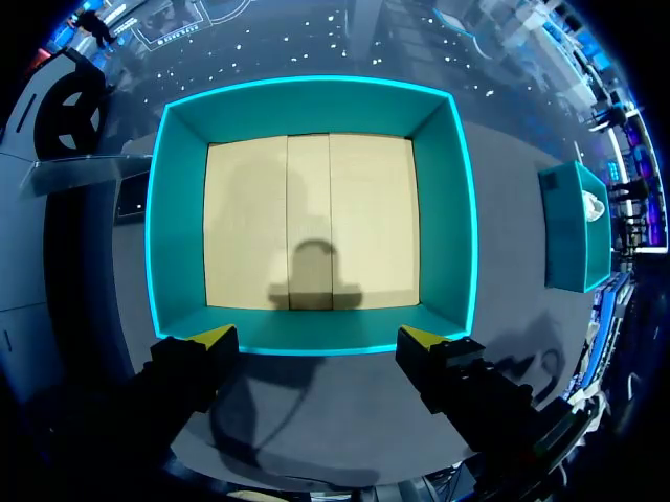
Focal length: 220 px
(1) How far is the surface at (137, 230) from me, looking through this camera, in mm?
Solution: The distance between the lens and the surface at (137, 230) is 324 mm.
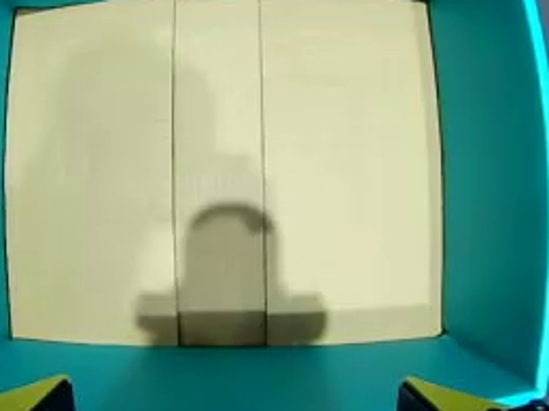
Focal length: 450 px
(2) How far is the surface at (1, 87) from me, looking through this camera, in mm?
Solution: The distance between the lens and the surface at (1, 87) is 310 mm.
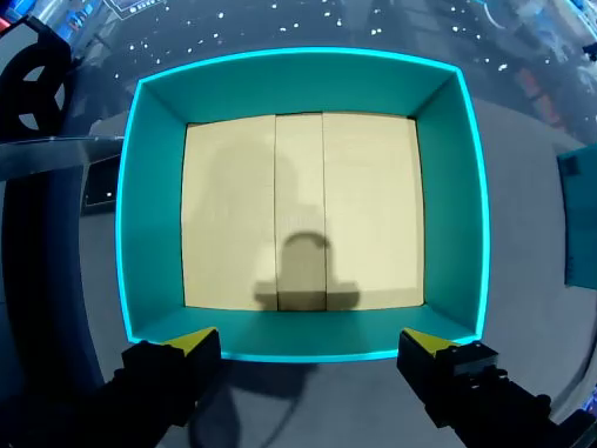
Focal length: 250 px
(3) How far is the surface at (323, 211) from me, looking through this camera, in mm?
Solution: The distance between the lens and the surface at (323, 211) is 333 mm.
